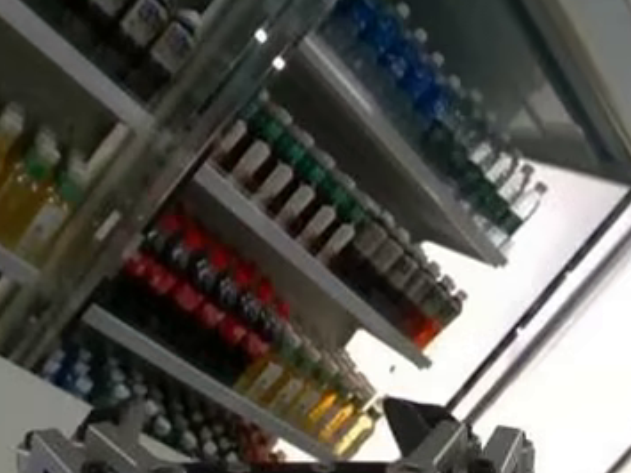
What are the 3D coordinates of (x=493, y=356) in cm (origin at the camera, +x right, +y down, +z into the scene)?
(44.2, 30.5, 154.0)

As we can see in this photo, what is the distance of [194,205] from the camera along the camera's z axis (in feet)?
4.770

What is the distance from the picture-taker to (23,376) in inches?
21.07

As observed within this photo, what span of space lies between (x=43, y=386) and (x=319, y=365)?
934mm

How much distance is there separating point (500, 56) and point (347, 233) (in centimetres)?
67.2

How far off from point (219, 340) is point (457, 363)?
137.0 cm

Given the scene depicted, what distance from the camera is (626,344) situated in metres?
3.127

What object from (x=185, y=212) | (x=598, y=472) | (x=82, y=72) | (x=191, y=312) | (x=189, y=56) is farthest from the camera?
(x=598, y=472)

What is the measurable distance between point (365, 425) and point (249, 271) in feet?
1.765

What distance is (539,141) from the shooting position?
1870mm

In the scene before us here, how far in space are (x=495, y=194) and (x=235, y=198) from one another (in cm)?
73.8

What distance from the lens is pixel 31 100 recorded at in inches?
47.76

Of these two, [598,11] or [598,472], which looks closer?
[598,11]

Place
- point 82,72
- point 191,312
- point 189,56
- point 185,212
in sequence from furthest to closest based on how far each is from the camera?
point 185,212, point 191,312, point 189,56, point 82,72

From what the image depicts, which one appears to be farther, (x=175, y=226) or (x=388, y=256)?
(x=388, y=256)

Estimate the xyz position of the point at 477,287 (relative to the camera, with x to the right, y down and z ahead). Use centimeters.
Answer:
(60.9, 19.8, 234.6)

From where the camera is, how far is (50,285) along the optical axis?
988mm

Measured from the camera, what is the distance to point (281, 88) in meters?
1.430

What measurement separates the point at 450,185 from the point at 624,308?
1944 mm

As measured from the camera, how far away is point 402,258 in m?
1.479

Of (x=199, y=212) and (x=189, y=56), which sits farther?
(x=199, y=212)

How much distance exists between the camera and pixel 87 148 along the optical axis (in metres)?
1.316

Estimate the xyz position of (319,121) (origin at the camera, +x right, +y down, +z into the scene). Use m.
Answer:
(0.003, -0.285, 1.504)
